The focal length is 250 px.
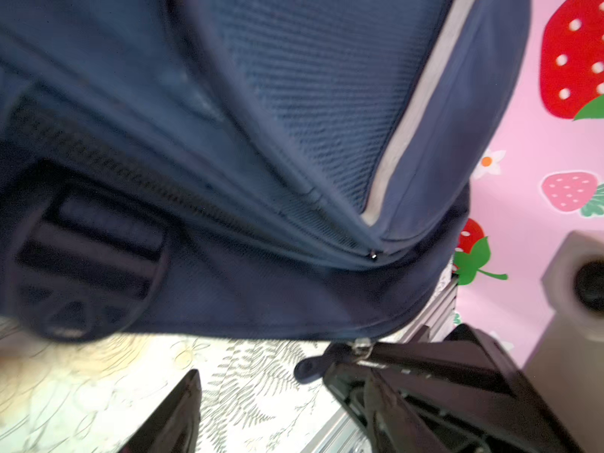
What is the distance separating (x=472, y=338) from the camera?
14.7cm

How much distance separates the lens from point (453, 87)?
0.448 feet

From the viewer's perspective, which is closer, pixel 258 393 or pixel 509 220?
pixel 258 393

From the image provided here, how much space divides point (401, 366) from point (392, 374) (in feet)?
0.049

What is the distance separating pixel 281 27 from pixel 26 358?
0.468ft

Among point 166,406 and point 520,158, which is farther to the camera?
point 520,158

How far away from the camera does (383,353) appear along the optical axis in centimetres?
12.5

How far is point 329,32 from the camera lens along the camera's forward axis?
0.269ft

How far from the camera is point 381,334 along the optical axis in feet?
0.405

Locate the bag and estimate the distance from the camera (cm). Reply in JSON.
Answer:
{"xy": [285, 117], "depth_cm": 7.5}

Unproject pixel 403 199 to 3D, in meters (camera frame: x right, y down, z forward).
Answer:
(0.047, -0.012, 0.123)

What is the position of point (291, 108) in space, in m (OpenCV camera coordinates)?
(-0.003, -0.032, 0.076)

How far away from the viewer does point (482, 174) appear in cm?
55.9

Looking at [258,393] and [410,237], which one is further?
[258,393]

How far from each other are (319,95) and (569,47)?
2.019ft

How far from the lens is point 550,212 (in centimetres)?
49.9

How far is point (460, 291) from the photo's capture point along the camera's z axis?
623 millimetres
